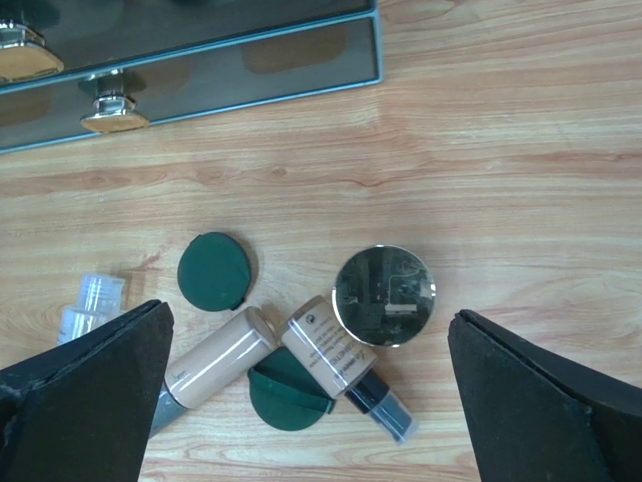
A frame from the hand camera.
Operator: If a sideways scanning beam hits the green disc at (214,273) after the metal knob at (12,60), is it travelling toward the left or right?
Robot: right
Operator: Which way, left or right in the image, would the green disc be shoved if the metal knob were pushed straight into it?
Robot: right
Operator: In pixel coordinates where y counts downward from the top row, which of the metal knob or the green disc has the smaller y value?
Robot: the metal knob
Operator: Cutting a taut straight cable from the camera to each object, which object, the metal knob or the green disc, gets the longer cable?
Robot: the green disc
